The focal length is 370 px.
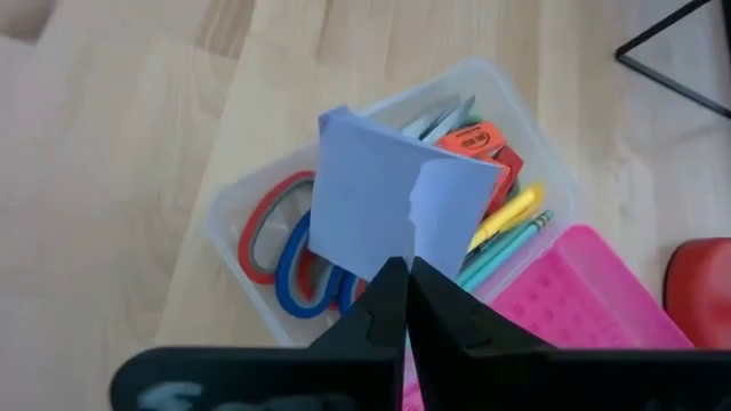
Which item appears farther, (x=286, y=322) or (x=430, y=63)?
(x=430, y=63)

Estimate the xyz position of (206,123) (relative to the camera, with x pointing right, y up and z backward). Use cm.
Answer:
(-9.3, 4.8, -21.2)

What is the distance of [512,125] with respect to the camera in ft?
0.993

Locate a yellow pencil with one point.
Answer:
[504, 217]

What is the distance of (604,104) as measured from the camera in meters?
0.356

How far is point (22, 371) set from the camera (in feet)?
0.525

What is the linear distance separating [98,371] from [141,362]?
17.9cm

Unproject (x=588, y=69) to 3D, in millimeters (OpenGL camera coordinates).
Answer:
(215, 134, -357)

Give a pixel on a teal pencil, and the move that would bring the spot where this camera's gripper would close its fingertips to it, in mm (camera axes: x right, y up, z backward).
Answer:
[505,250], offset (80, -10, -135)

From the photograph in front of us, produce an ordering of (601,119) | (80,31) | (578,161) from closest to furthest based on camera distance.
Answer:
1. (80,31)
2. (578,161)
3. (601,119)

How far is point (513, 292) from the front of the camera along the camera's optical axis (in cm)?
25.5

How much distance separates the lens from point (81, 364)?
0.168m

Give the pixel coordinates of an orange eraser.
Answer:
(474, 142)

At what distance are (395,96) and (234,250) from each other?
0.483ft

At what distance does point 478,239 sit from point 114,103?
225mm

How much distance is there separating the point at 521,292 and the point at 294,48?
22.6 centimetres

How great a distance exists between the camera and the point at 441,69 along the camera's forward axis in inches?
11.34

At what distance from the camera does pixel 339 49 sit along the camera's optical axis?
0.841 feet

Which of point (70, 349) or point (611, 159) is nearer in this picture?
point (70, 349)

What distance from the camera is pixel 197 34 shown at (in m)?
0.221
